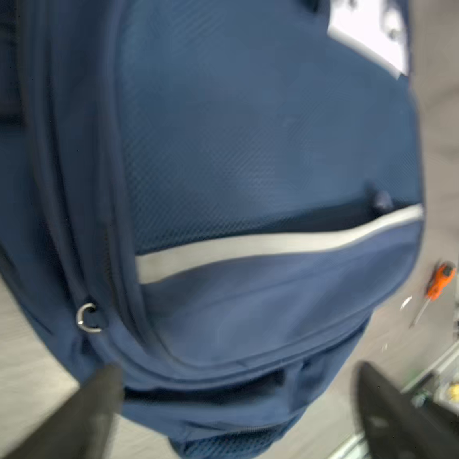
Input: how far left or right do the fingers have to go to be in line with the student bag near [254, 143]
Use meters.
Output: right: 0.013 m
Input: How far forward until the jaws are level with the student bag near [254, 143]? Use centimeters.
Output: about 6.6 cm
